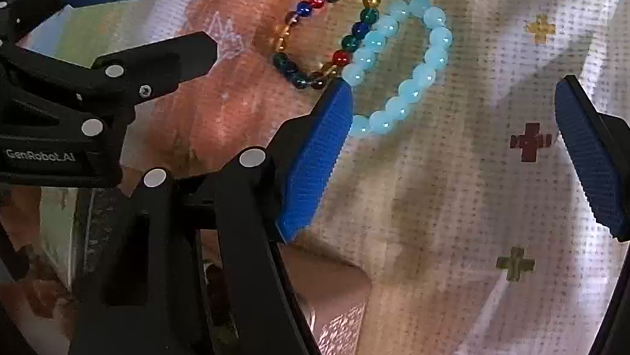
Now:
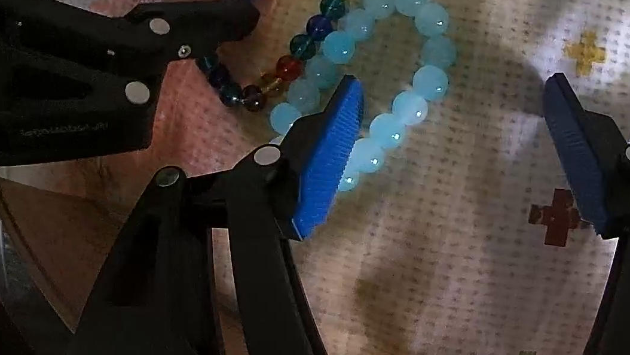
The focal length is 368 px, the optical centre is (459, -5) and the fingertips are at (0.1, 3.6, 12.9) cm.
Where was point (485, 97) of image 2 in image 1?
[473, 64]
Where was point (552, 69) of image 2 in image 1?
[518, 41]
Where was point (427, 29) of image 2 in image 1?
[432, 24]
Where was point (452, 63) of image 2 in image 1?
[450, 45]
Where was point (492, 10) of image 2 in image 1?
[474, 8]
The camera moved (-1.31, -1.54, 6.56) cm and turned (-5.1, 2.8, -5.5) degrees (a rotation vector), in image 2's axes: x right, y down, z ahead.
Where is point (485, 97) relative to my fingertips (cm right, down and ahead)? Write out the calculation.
Same point in image 1: (473, 64)
Lens distortion: small
Corrected for the turn = (473, 64) rotated by (5.1, -2.8, 5.5) degrees = (450, 31)
Shift in y = 31 − 97 = -66 px
Pixels from centre = 31 − (-5) = 36 px
Depth = (focal length × move down − pixels from centre × move ahead) / shift = (368 × (-1.54) − 36 × 6.56) / (-66) = (-566.72 − 236.16) / (-66) = -802.88 / (-66) = 12.2 cm
Right of the camera = (x − centre x) × depth / focal length = (485 − 459) × 12.2 / 368 = 0.9 cm
Down from the camera = (y − centre y) × depth / focal length = (97 − (-5)) × 12.2 / 368 = 3.4 cm
From the fingertips = (right, down, depth) − fingertips = (0.9, 3.4, 12.2) − (0.1, 3.6, 12.9) = (0.8, -0.2, -0.7) cm
Between the fingers? yes
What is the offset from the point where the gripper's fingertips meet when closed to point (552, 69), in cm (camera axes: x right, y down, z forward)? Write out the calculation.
Same point in image 1: (518, 41)
Lens distortion: small
Corrected for the turn = (518, 41) rotated by (5.1, -2.8, 5.5) degrees = (496, 12)
Shift in y = 12 − 69 = -57 px
Pixels from centre = 12 − (-5) = 17 px
Depth = (focal length × move down − pixels from centre × move ahead) / shift = (368 × (-1.54) − 17 × 6.56) / (-57) = (-566.72 − 111.52) / (-57) = -678.24 / (-57) = 11.9 cm
Right of the camera = (x − centre x) × depth / focal length = (552 − 459) × 11.9 / 368 = 3.0 cm
Down from the camera = (y − centre y) × depth / focal length = (69 − (-5)) × 11.9 / 368 = 2.4 cm
From the fingertips = (right, down, depth) − fingertips = (3.0, 2.4, 11.9) − (0.1, 3.6, 12.9) = (2.9, -1.2, -1.0) cm
Between the fingers? maybe
